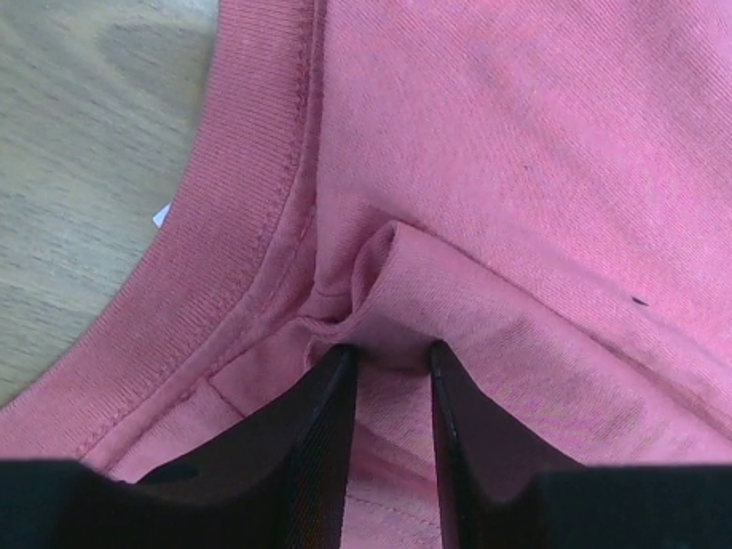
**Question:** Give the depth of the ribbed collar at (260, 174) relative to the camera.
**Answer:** Roughly 5.5 inches from the viewpoint.

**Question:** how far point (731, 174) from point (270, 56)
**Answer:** Somewhere around 4.4 inches.

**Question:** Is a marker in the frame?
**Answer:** No.

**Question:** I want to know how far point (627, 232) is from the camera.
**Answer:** 5.8 inches from the camera.

